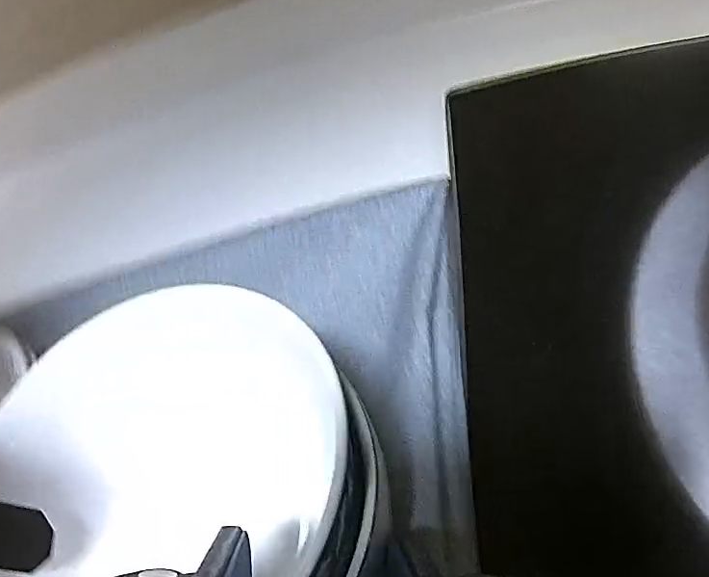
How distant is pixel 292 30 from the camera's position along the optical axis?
1.306ft

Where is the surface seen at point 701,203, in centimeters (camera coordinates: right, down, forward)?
(12.1, -3.2, 23.1)

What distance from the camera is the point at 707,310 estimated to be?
20.2 centimetres

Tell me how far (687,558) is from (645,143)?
0.545ft

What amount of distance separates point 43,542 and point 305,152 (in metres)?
0.232

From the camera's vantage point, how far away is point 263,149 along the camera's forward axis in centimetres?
36.1

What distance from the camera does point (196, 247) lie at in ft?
1.039

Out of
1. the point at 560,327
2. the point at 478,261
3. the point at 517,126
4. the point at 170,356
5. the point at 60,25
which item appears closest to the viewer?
the point at 170,356

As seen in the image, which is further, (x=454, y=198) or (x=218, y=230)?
(x=218, y=230)

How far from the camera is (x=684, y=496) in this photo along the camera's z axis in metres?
0.172

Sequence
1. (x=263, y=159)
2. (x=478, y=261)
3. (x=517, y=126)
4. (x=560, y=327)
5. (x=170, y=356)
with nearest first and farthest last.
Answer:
(x=170, y=356) → (x=560, y=327) → (x=478, y=261) → (x=517, y=126) → (x=263, y=159)

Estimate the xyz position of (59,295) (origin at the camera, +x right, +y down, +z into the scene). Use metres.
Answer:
(-0.146, 0.001, 0.338)

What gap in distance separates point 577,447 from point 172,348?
114 millimetres

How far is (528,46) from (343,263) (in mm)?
159

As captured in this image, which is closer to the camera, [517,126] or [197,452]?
[197,452]

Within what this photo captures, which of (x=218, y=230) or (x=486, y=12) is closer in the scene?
(x=218, y=230)

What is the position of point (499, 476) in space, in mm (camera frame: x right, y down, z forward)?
(42, 52, 197)

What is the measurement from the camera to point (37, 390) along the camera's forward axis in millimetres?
175

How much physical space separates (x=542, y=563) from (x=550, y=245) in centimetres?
11.6

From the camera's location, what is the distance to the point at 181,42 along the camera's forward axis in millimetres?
409

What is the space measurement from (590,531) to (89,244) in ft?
0.962

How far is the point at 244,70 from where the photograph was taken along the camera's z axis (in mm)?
418

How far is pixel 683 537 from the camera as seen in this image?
165 millimetres
